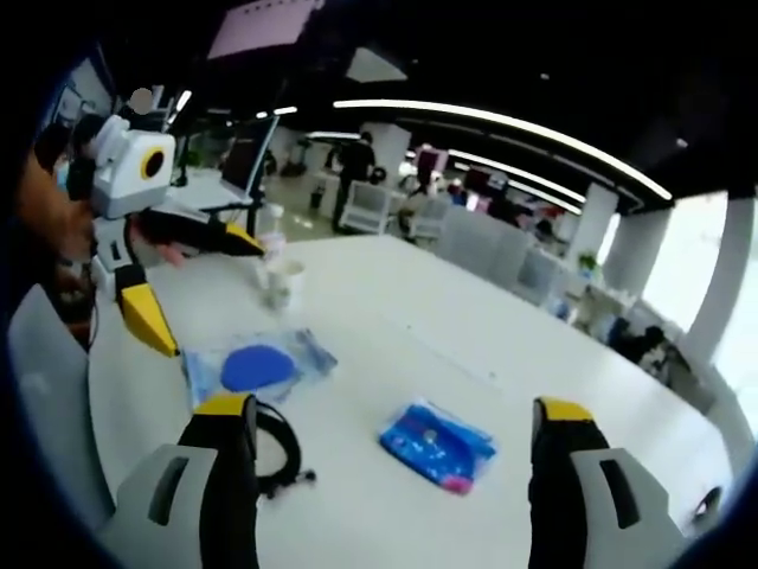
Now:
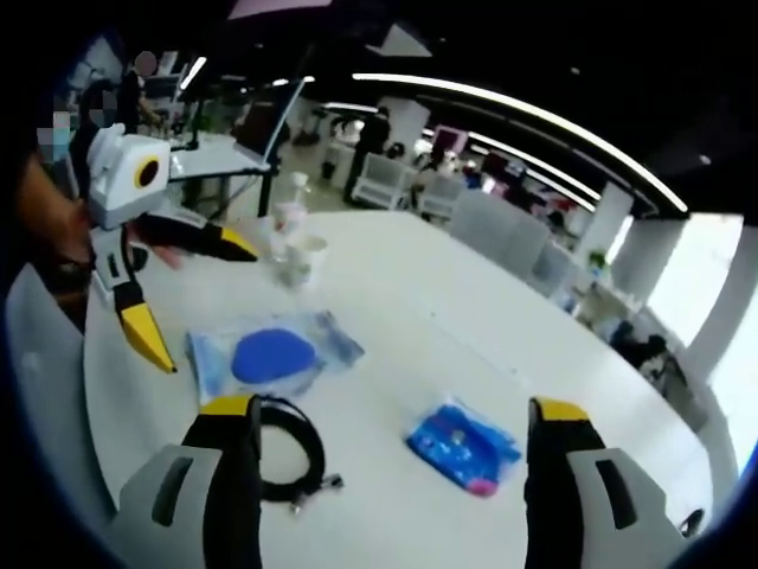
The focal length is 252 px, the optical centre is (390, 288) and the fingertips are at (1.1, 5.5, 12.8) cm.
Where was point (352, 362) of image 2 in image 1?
[327, 371]
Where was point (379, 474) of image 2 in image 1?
[352, 471]
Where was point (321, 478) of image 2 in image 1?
[297, 472]
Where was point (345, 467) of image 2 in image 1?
[318, 463]
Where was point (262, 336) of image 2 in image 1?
[247, 351]
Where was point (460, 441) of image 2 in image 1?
[432, 440]
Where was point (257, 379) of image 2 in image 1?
[243, 388]
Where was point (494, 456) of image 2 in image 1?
[469, 454]
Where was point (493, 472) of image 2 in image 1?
[468, 469]
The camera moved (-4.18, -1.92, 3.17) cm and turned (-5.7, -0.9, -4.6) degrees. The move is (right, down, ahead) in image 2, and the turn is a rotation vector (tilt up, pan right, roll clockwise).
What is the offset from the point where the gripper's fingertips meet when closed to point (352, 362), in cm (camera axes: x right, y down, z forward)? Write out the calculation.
In image 1: (327, 371)
Lens distortion: too large to triangulate
Depth ≈ 31.3 cm
Right of the camera ≈ -4.9 cm
Down from the camera ≈ 9.6 cm
Offset = (right, down, depth) - fingertips = (-4.9, 9.6, 31.3) - (1.1, 5.5, 12.8) = (-6.0, 4.1, 18.5) cm
Is that point where the fingertips would close? no
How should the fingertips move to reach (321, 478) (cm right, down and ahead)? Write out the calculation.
In image 1: (297, 472)
Lens distortion: large, but it has little effect on this depth
Corrected for the turn = (297, 472) rotated by (5.7, 0.9, 4.6) degrees = (295, 428)
Parallax in y = 428 - 478 = -50 px
Pixels from centre = 428 - 288 = 140 px
Depth = (focal length × move down - pixels from centre × move ahead) / parallax = (252 × (-1.92) - 140 × 3.17) / (-50) = (-483.84 - 443.8) / (-50) = -927.64 / (-50) = 18.6 cm
Right of the camera ≈ -6.7 cm
Down from the camera ≈ 18.3 cm
Offset = (right, down, depth) - fingertips = (-6.7, 18.3, 18.6) - (1.1, 5.5, 12.8) = (-7.8, 12.8, 5.8) cm
Is that point where the fingertips would close? no
